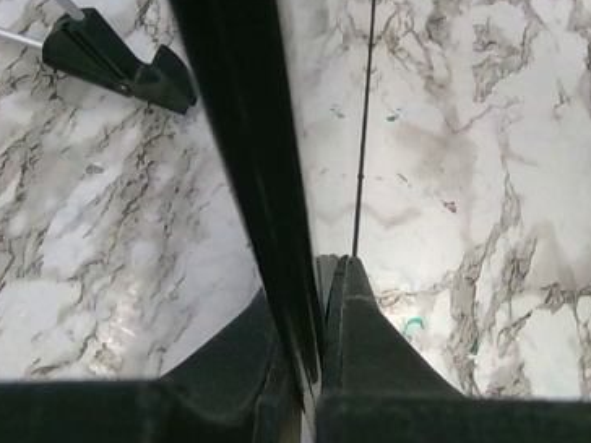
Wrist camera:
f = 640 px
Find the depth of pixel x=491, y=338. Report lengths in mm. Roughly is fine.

around 318 mm

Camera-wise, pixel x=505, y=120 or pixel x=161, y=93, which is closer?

pixel x=161, y=93

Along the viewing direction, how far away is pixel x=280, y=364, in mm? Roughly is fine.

around 87 mm

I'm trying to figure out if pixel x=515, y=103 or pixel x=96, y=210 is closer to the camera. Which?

pixel x=96, y=210

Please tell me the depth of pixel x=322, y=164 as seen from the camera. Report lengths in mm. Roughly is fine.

around 335 mm

